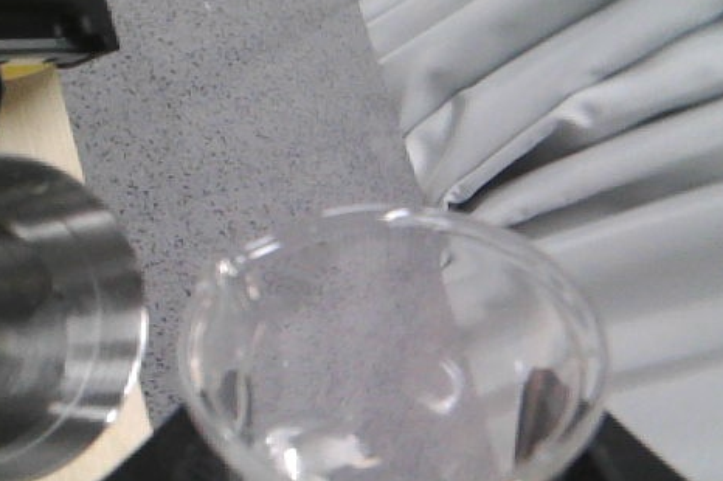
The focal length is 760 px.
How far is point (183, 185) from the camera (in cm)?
37.1
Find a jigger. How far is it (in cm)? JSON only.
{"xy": [22, 320], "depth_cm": 12.4}
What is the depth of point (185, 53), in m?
0.406
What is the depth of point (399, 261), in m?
0.107
